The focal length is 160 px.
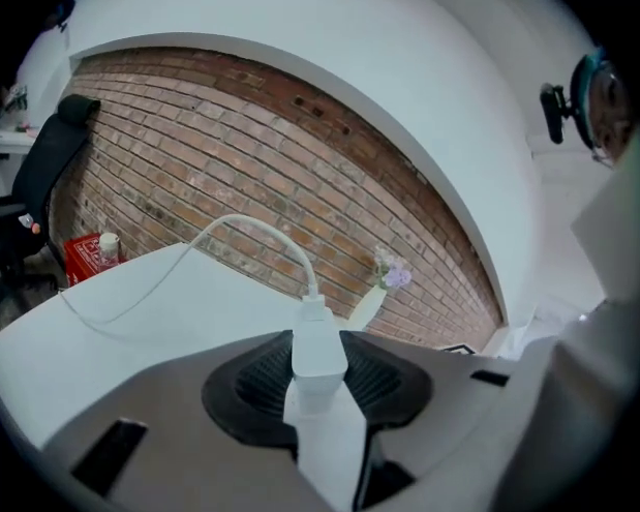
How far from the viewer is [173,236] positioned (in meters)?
0.441

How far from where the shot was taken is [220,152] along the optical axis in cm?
40.8

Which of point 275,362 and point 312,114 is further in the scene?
point 312,114

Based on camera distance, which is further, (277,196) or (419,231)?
(419,231)

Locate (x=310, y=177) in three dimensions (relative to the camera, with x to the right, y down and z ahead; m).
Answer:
(-0.031, -0.265, 0.491)

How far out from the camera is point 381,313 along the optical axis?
70.5cm

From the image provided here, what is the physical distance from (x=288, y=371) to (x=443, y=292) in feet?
3.390

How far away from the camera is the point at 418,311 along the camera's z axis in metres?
0.769

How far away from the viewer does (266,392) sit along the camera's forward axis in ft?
0.203

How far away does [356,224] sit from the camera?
56.6 cm

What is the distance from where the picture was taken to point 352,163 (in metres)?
0.505

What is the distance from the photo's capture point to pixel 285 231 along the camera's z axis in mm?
521

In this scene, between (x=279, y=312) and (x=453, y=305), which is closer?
(x=279, y=312)

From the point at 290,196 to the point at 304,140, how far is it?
0.202m

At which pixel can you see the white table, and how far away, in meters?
(172, 290), 0.268 meters

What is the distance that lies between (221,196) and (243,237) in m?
0.159

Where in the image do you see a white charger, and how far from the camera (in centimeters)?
(318,352), 8.7 centimeters

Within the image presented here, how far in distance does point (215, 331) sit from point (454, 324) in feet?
4.757

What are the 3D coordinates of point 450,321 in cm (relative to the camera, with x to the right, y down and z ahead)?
(94.0, 47.1, 89.4)
